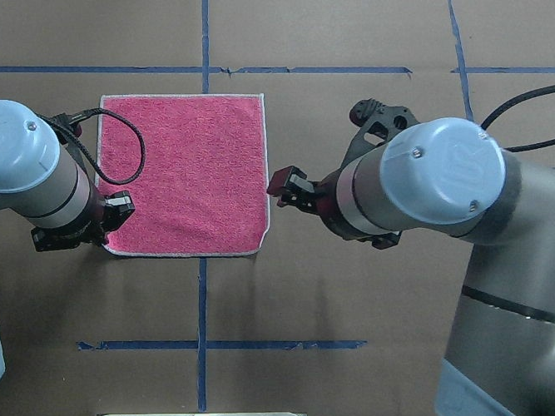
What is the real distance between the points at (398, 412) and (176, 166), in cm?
43.1
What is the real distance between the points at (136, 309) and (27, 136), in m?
0.376
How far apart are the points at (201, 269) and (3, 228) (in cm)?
28.0
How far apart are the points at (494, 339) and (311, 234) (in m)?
0.378
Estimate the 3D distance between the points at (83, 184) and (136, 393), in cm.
31.5
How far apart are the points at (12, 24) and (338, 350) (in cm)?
68.7
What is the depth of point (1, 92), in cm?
88.6
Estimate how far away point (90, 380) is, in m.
0.739
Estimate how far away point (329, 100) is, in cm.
88.3
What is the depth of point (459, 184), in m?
0.409
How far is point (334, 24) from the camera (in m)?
0.930
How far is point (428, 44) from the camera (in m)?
0.919
